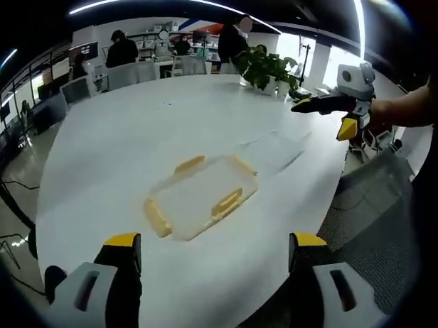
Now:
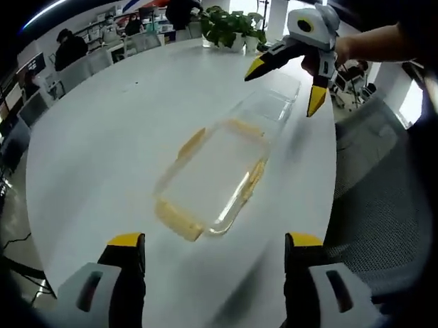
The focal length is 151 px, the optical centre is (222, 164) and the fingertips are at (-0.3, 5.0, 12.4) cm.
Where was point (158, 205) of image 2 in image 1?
[147, 202]
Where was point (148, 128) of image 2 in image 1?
[165, 144]
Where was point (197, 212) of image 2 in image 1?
[174, 218]
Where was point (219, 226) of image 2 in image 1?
[186, 233]
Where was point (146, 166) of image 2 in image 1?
[150, 172]
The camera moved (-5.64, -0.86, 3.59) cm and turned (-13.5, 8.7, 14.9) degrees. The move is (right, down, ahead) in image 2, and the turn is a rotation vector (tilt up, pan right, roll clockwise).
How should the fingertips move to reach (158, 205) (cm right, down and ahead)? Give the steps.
In image 1: (147, 202)
Lens distortion: large, but it has little effect on this depth
With the camera's turn undone = (147, 202) rotated by (13.5, -8.7, -14.9) degrees = (129, 189)
Parallax in x = 129 - 158 = -29 px
Pixels from centre = 129 - 222 = -93 px
Depth = (focal length * move right - pixels from centre * move ahead) / parallax = (151 * (-5.64) - (-93) * 3.59) / (-29) = (-851.64 - (-333.87)) / (-29) = -517.77 / (-29) = 17.9 cm
Right of the camera: about -8.3 cm
Down from the camera: about 5.3 cm
Offset = (right, down, depth) - fingertips = (-8.3, 5.3, 17.9) - (-0.3, 5.0, 12.4) = (-8.0, 0.3, 5.5) cm
Between the fingers? no
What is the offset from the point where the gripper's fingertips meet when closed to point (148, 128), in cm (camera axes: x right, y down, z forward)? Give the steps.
In image 1: (165, 144)
Lens distortion: too large to triangulate
Depth: about 25.6 cm
Right of the camera: about -13.8 cm
Down from the camera: about -7.0 cm
Offset = (right, down, depth) - fingertips = (-13.8, -7.0, 25.6) - (-0.3, 5.0, 12.4) = (-13.5, -12.0, 13.2) cm
Between the fingers? no
